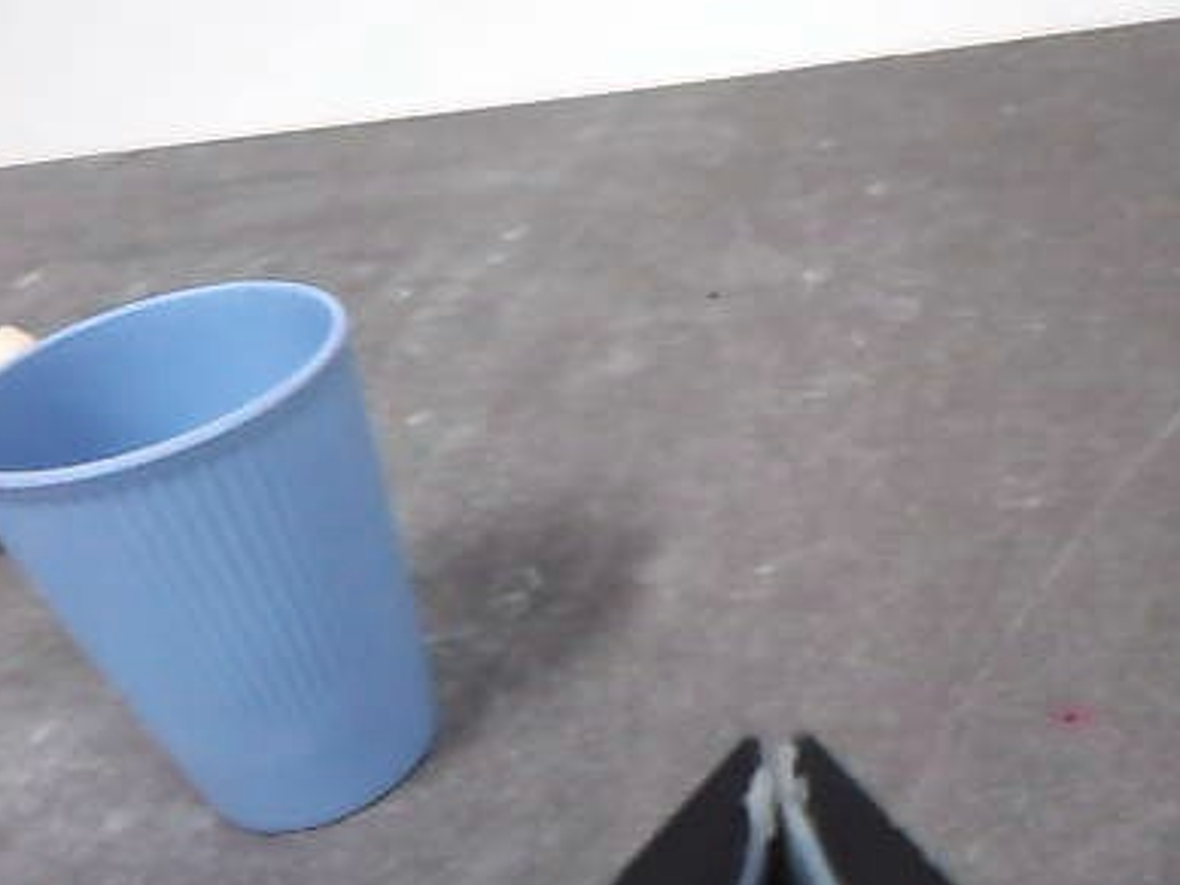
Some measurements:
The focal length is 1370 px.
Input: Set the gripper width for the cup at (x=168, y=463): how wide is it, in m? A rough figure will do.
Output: about 0.07 m
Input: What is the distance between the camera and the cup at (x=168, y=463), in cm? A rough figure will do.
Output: about 24 cm
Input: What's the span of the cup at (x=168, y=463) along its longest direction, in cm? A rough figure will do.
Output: about 12 cm
